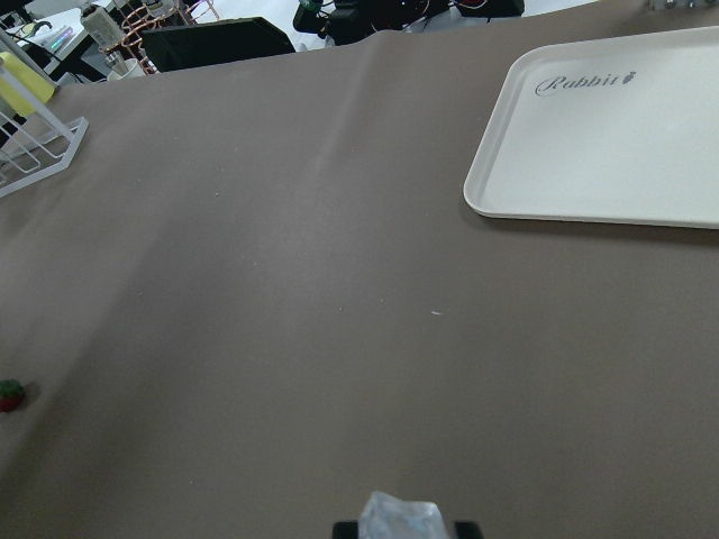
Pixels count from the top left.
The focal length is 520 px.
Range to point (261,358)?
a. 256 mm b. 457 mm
b. 457 mm
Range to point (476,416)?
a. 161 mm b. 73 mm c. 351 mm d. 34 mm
c. 351 mm
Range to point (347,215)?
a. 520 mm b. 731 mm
a. 520 mm
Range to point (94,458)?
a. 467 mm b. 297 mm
a. 467 mm
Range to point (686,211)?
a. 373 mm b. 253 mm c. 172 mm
a. 373 mm
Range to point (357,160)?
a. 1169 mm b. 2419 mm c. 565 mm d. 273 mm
c. 565 mm
